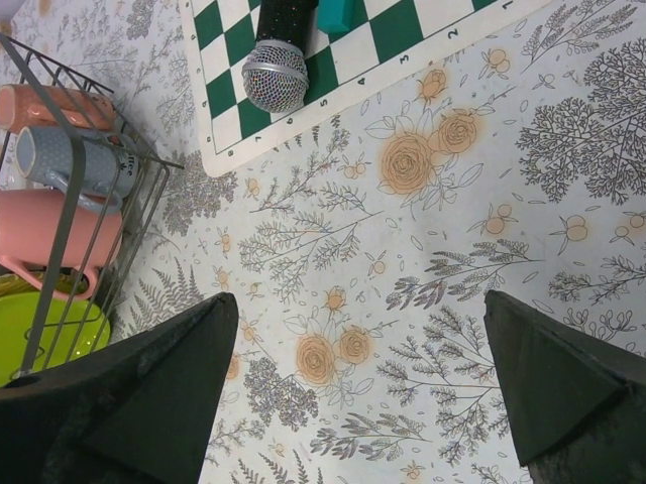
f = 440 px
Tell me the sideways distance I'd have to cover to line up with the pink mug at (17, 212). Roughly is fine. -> Laterally, the pink mug at (17, 212) lies away from the gripper tips by 12 inches left.
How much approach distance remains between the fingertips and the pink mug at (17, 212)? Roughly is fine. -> The approach depth from the fingertips to the pink mug at (17, 212) is about 8 inches.
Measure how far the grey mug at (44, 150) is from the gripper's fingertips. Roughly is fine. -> The grey mug at (44, 150) lies roughly 15 inches from the fingertips.
